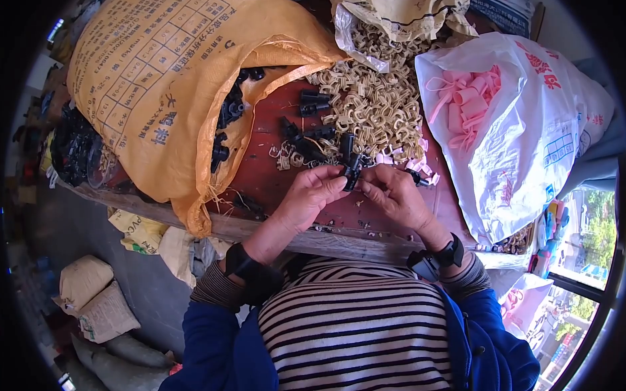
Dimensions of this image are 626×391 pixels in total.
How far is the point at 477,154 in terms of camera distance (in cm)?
29.6

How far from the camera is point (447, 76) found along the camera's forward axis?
33.1 centimetres

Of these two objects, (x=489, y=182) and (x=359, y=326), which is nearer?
(x=359, y=326)

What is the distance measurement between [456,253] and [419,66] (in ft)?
1.186

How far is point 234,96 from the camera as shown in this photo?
32.5 cm

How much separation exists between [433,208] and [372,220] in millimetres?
135

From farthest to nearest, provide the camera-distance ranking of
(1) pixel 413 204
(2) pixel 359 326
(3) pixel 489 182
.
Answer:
(3) pixel 489 182
(1) pixel 413 204
(2) pixel 359 326

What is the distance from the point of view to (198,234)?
31.2cm

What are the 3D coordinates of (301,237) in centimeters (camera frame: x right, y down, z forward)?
(-2.0, 7.0, 34.1)

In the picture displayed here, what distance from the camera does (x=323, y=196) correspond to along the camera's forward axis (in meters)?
0.265

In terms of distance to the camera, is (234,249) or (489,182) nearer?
(234,249)

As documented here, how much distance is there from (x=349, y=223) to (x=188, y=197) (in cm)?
28.4

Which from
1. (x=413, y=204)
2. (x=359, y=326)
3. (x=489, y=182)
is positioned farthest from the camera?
(x=489, y=182)

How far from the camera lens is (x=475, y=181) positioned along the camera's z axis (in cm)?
32.2

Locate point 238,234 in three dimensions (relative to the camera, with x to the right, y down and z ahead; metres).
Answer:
(-0.131, 0.067, 0.338)

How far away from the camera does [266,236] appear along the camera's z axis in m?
0.270

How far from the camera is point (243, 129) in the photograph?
1.170ft

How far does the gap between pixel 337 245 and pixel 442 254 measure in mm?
177

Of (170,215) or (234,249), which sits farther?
(170,215)

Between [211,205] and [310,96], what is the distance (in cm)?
26.0

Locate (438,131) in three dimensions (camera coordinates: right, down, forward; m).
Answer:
(0.260, -0.136, 0.356)

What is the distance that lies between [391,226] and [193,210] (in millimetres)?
349

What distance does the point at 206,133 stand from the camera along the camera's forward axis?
24.8 cm
